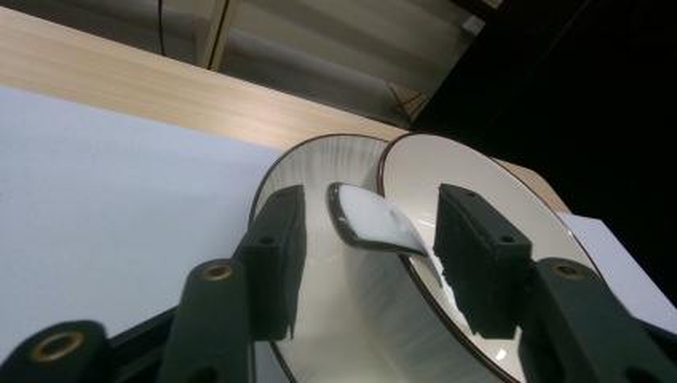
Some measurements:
In this photo, of the white spoon @ (376, 222) and the point at (198, 102), the more distant one is the point at (198, 102).
Comparing how far the point at (494, 142) and the point at (208, 273) are from the camera, the farther is the point at (494, 142).
Between the point at (409, 71) and the point at (326, 345), the one more in the foreground is the point at (326, 345).
Of the point at (569, 16) and the point at (487, 260), the more remote from the camera is the point at (569, 16).
